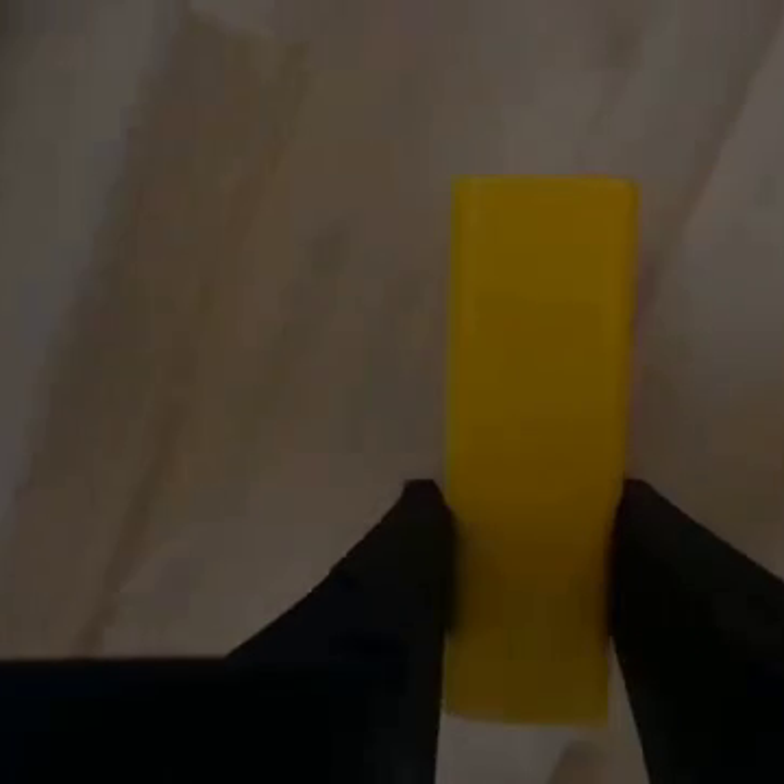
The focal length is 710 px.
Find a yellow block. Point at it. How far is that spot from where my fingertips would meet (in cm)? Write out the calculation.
Where the fingertips would meet: pixel (538, 521), depth ≈ 11.0 cm
Yellow block: pixel (543, 227), depth ≈ 8.8 cm
Ahead = object depth - fingertip depth = 8.8 - 11.0 = -2.2 cm
Right of the fingertips ≈ -0.1 cm
Down from the fingertips ≈ -4.0 cm
Total distance = √(ahead² + right² + down²) = √((-2.2)² + (-0.1)² + (-4.0)²) = 4.6 cm
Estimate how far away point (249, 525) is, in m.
0.125
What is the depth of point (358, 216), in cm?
11.7
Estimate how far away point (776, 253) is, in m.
0.117
